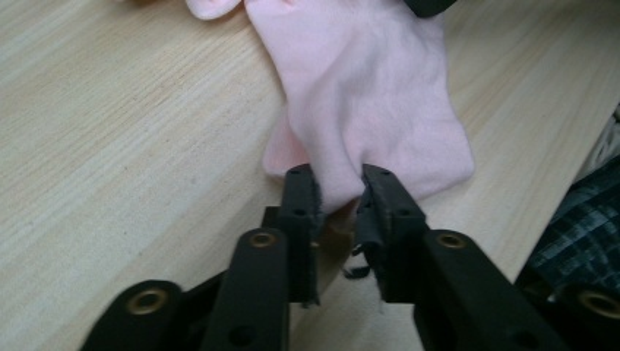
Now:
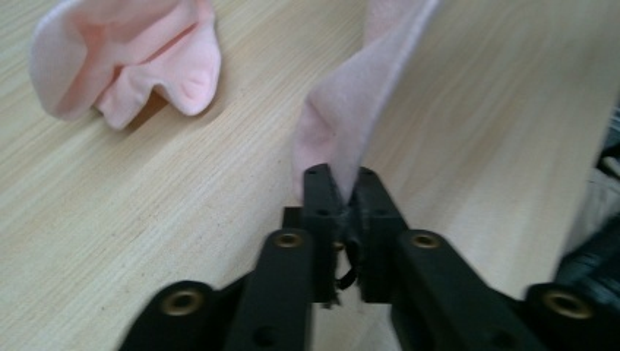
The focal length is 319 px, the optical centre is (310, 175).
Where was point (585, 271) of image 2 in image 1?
[584, 198]
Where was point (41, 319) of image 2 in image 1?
[61, 172]
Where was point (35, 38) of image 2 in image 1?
out of view
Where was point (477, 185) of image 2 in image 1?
[508, 98]
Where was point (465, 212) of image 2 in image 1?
[494, 122]
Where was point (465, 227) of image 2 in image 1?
[493, 136]
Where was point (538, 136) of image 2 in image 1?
[573, 61]
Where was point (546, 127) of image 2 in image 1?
[582, 53]
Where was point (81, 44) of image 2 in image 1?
out of view
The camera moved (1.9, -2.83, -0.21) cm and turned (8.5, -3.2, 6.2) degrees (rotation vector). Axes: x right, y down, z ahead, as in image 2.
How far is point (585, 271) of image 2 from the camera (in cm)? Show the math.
Match in image 1: (584, 198)
Lens distortion: small
Corrected for the turn = (584, 198) rotated by (-8.5, 3.2, -6.2) degrees = (625, 216)
Shift in y = 216 - 271 = -55 px
Pixels from centre = 216 - 175 = 41 px
Depth = (focal length · move down - pixels from centre · move ahead) / shift = (319 · (-2.83) - 41 · (-0.21)) / (-55) = (-902.77 - (-8.61)) / (-55) = -894.16 / (-55) = 16.3 cm
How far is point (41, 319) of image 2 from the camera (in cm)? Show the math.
Match in image 1: (61, 172)
Lens distortion: small
Corrected for the turn = (61, 172) rotated by (-8.5, 3.2, -6.2) degrees = (89, 244)
Shift in y = 244 - 319 = -75 px
Pixels from centre = 244 - 175 = 69 px
Depth = (focal length · move down - pixels from centre · move ahead) / shift = (319 · (-2.83) - 69 · (-0.21)) / (-75) = (-902.77 - (-14.49)) / (-75) = -888.28 / (-75) = 11.8 cm
